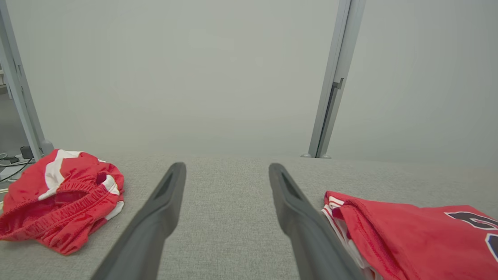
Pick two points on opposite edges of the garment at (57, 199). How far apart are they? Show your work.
Real size ≈ 14.6 cm
Edge pixels: (9, 188), (117, 213)
Size in the image = √((117 - 9)² + (213 - 188)²) = 111 px
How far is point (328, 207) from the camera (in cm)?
28.7
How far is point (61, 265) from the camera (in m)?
0.219
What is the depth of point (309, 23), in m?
0.600
